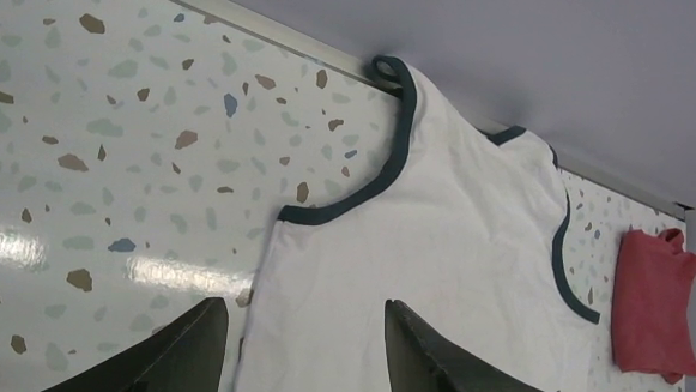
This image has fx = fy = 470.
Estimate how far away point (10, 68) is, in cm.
34.0
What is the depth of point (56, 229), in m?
0.345
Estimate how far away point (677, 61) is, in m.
0.437
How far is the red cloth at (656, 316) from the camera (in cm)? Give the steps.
Actual size: about 20.0 cm
Edges: (655, 371), (658, 235)
Size in pixels = sqrt((658 - 655)^2 + (371 - 235)^2) = 136 px
Depth = focal length * actual size / size in pixels = 470 * 20.0 / 136 = 69.1 cm
